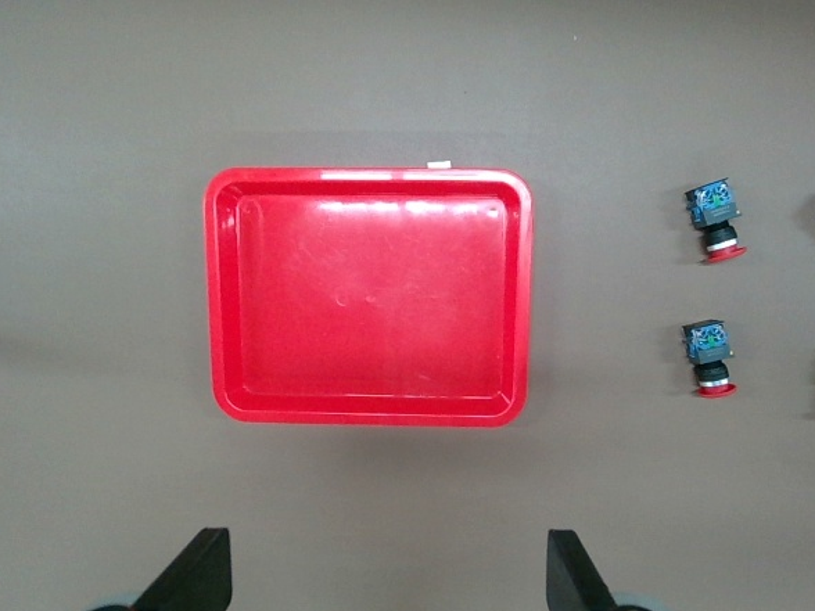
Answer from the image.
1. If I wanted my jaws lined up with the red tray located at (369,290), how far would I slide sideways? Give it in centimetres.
Estimate: 4.9 centimetres left.
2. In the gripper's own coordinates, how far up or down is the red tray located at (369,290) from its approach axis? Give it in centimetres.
The gripper should go 7.7 centimetres up.
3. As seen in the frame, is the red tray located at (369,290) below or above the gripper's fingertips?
The red tray located at (369,290) appears above the gripper's fingertips in the frame.
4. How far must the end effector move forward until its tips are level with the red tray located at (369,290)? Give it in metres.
Approximately 0.421 metres.
